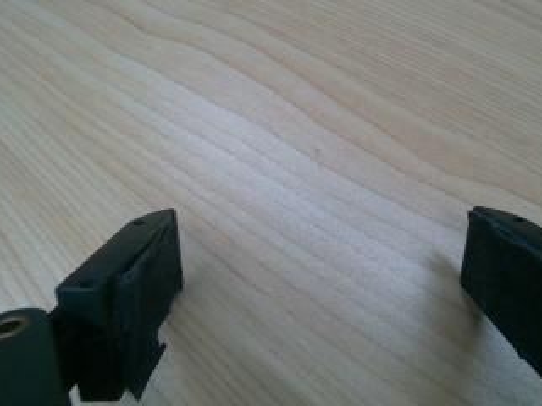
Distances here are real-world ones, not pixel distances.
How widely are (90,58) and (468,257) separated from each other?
0.153 meters

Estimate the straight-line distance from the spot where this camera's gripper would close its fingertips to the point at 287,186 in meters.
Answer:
0.016

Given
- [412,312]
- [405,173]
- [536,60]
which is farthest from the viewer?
[536,60]

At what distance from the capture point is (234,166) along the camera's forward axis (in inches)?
4.79

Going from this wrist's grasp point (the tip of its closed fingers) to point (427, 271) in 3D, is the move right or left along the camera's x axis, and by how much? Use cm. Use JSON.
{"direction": "right", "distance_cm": 3.0}

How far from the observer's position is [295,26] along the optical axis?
0.512 ft

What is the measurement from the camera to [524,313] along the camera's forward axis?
66mm

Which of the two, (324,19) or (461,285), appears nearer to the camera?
(461,285)

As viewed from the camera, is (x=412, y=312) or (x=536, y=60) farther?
(x=536, y=60)

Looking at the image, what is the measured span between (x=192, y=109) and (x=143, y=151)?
0.024 meters

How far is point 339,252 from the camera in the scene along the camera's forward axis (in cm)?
10.6

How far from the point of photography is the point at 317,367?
0.091m

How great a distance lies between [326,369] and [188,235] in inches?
2.10

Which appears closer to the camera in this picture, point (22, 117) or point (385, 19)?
point (22, 117)

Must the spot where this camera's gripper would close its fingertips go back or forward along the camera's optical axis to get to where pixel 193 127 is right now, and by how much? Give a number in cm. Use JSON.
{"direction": "forward", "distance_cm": 1.9}

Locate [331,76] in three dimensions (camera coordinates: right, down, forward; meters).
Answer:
(0.023, -0.049, 0.140)

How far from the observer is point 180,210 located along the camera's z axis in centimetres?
11.5

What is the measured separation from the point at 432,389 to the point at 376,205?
5.2 cm

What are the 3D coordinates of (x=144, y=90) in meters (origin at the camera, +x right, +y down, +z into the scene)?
(-0.047, -0.042, 0.140)

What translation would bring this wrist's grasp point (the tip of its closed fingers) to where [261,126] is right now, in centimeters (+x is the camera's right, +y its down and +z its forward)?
(-1.8, -3.4, 1.8)

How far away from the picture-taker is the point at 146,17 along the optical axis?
162 mm

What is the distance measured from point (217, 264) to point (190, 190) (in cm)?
2.7

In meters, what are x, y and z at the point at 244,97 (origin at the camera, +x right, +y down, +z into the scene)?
(-0.010, -0.039, 0.137)

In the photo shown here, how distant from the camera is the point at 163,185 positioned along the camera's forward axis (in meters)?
0.119

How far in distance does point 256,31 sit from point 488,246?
0.125 m

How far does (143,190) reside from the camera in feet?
0.390

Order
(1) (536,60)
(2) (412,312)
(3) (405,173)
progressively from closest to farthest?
(2) (412,312), (3) (405,173), (1) (536,60)
